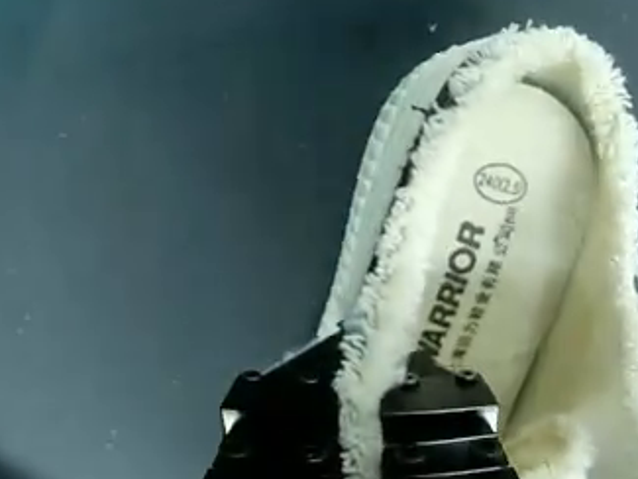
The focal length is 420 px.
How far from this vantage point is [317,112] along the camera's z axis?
5.78 inches

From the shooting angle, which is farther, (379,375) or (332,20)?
(332,20)

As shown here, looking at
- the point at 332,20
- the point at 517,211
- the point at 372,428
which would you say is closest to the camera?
the point at 372,428

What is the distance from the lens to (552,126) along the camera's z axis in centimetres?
9.9

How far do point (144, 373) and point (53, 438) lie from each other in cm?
9.3

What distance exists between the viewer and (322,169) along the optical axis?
15.0cm

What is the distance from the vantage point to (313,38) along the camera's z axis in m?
0.142

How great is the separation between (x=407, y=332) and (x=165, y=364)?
0.121 meters

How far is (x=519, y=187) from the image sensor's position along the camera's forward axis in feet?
0.344

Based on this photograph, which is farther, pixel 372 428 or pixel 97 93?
pixel 97 93

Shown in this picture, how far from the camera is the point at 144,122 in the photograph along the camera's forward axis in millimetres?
150

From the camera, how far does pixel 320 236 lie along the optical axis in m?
0.155

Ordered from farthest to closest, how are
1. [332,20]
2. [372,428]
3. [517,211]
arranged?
[332,20] > [517,211] > [372,428]

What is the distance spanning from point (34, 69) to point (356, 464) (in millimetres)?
198

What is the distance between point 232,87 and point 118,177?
59mm

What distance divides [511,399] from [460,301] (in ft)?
0.123

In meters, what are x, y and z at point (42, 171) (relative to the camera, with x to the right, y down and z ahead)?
(-0.125, -0.026, 0.155)

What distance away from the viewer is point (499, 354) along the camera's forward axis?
0.114 metres

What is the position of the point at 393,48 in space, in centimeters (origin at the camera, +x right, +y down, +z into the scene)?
(2.7, -7.1, 14.1)

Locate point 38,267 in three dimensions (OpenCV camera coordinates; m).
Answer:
(-0.132, 0.017, 0.163)

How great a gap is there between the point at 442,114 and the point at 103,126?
0.133 meters

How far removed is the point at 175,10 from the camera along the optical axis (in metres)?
0.142

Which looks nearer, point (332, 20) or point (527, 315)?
point (527, 315)
